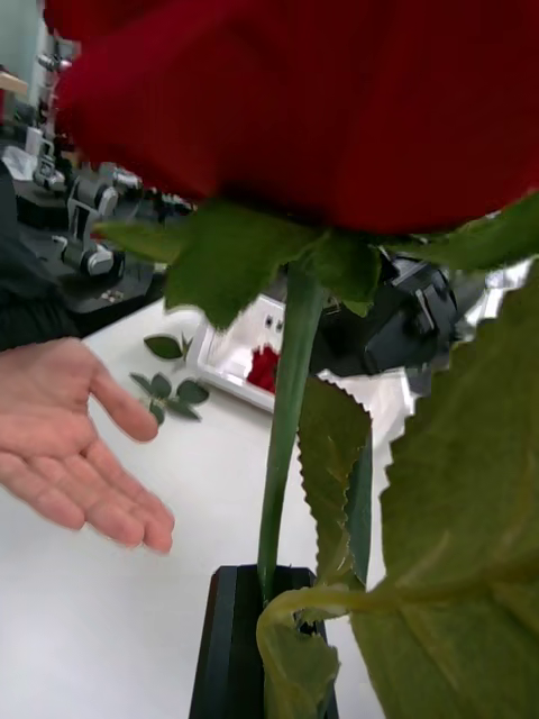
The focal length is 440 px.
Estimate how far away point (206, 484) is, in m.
0.54
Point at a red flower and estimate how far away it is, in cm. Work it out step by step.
Position in the image: (264, 367)
Opposite edges: (260, 387), (265, 346)
Apparent size = √((265 − 260)² + (387 − 346)²) = 41 px
Actual size ≈ 7.1 cm
Depth = focal length × actual size / apparent size = 440 × 7.1 / 41 = 76.2 cm
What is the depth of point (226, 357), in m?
0.86
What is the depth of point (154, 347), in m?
0.78
